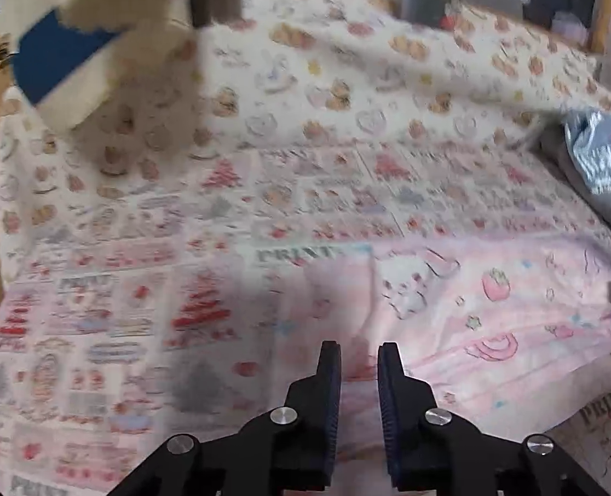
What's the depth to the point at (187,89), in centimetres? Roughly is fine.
Approximately 34 centimetres
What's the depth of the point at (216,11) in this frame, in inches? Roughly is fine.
Approximately 13 inches
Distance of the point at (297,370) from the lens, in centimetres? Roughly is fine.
Approximately 16 centimetres
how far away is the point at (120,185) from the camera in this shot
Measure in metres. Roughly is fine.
Approximately 0.40 metres
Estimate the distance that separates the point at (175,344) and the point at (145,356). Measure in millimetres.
Approximately 22 millimetres
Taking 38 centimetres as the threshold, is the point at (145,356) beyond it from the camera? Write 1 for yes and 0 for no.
0
